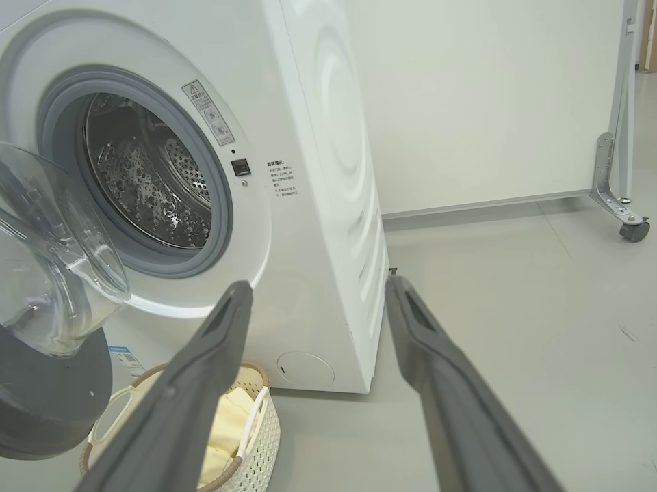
Depth-wise, how much farther is the white wall panel @ 485,95 than the point at 655,430? Tell me briefly.
=> Roughly 407 mm.
Depth-wise, how much farther is the point at 596,238 than the point at 328,236? Tell me briefly.
=> Roughly 428 mm.
Depth-wise, how much farther is the point at 489,299 than the point at 213,367? Tell me briefly.
=> Roughly 710 mm.
How far away from the viewer does the point at 22,255 sit? Answer in a sentence.
=> It's 314 mm away.
Work out how far the point at 72,294 is from the camera's viewpoint. Tell me briefly.
=> Looks like 357 mm.
How far are the point at 22,255 and the point at 655,430 from each other? Tell me briefly.
=> Just about 822 mm.
Kindly provide the distance between the point at 489,299 and the white wall panel @ 485,95. Tell me briefly.
=> 525 mm
What's the distance between the point at 328,236 and the point at 213,367? Answer in a sentence.
=> I get 377 mm.
